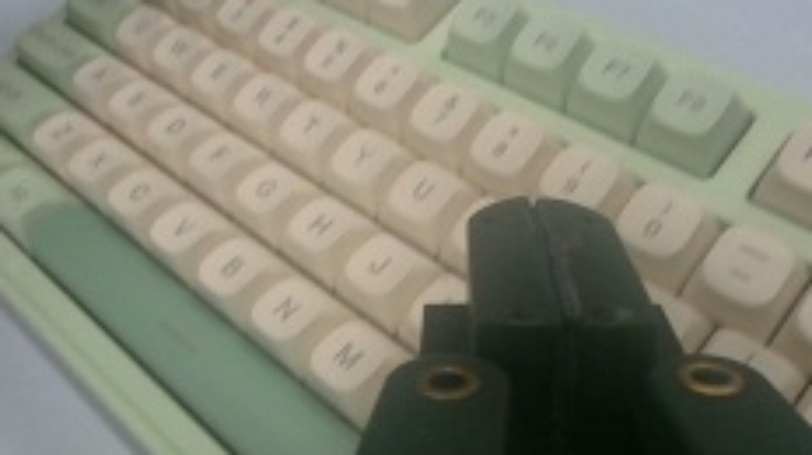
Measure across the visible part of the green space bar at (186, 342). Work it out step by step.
Actual size: about 1.8 cm
Edges: (157, 376), (215, 311)
Apparent size = sqrt((215 - 157)^2 + (376 - 311)^2) = 87 px
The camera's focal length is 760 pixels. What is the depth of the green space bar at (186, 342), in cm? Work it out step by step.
Distance = focal length * actual size / apparent size = 760 * 1.8 / 87 = 15.7 cm
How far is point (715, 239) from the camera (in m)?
0.147
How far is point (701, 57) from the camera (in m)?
0.217
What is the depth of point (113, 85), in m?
0.206
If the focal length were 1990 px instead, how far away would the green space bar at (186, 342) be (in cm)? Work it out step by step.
Distance = focal length * actual size / apparent size = 1990 * 1.8 / 87 = 41.2 cm
